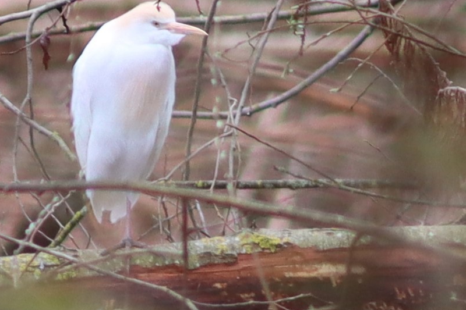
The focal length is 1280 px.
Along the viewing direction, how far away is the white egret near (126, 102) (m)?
Somewhere near 2.067 m.
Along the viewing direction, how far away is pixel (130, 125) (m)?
Somewhere near 2.087 m.
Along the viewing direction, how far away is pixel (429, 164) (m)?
Somewhere near 1.086 m.
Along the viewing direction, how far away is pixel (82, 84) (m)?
Somewhere near 2.067 m.
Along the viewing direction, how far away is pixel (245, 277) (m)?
Somewhere near 1.628 m.
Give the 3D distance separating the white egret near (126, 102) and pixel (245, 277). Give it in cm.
About 52.3 cm, straight-line.
